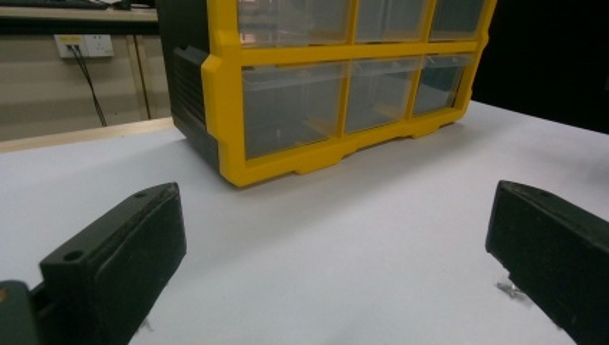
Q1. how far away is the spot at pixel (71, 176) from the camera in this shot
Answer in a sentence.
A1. By my estimate, the spot at pixel (71, 176) is 28.3 centimetres from the camera.

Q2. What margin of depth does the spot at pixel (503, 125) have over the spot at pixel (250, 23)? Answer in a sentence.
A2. With the spot at pixel (250, 23) set to zero depth, the spot at pixel (503, 125) sits at 25.1 centimetres.

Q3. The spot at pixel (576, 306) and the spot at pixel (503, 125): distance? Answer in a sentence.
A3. From the spot at pixel (576, 306) to the spot at pixel (503, 125) it is 49.8 centimetres.

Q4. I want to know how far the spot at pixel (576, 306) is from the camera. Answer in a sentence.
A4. In this image, the depth of the spot at pixel (576, 306) is roughly 6.4 centimetres.

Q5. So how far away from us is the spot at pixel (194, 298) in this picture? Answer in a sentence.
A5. Looking through the camera, the spot at pixel (194, 298) is about 17.9 centimetres away.

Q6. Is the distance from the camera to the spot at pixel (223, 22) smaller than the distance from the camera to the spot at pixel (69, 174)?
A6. Yep.

